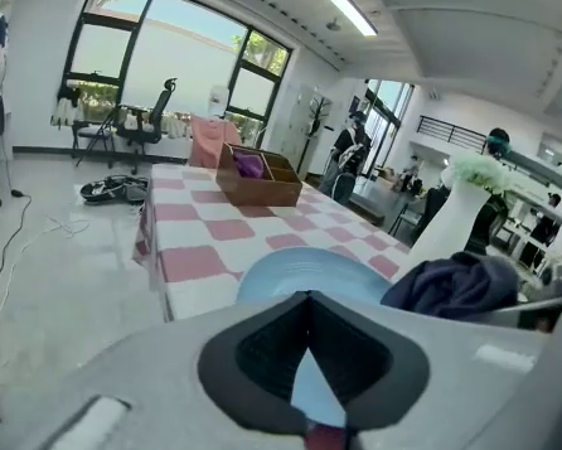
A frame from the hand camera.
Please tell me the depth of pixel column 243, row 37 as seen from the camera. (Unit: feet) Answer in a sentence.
The camera is separated from pixel column 243, row 37 by 7.5 ft.
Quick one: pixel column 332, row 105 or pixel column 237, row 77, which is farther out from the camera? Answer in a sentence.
Looking at pixel column 237, row 77 and pixel column 332, row 105, the one further back is pixel column 332, row 105.
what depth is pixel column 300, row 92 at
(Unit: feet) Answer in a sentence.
The camera's distance to pixel column 300, row 92 comes out to 9.0 ft.
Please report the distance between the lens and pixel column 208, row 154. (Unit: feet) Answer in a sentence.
The distance between the lens and pixel column 208, row 154 is 5.8 ft.
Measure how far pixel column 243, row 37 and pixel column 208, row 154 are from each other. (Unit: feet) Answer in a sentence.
The Euclidean distance from pixel column 243, row 37 to pixel column 208, row 154 measures 8.0 ft.
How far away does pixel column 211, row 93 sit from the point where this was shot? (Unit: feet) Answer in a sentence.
The estimated depth of pixel column 211, row 93 from the camera is 7.7 ft.
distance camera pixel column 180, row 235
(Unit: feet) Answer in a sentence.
Pixel column 180, row 235 has a depth from the camera of 1.0 ft.
